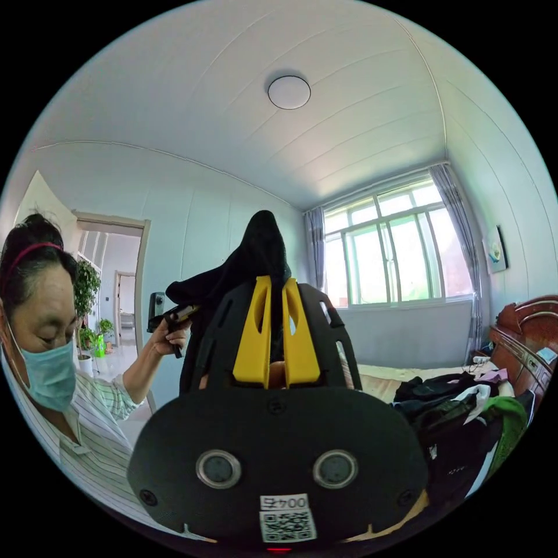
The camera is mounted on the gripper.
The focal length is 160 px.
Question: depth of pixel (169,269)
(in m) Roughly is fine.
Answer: 1.71 meters

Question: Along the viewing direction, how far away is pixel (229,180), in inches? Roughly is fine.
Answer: 95 inches

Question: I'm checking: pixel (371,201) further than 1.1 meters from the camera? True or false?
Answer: true

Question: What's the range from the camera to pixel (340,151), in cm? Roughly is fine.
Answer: 202 centimeters

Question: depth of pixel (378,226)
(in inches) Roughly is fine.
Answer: 105 inches

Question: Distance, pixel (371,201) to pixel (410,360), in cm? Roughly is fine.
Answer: 302 centimeters

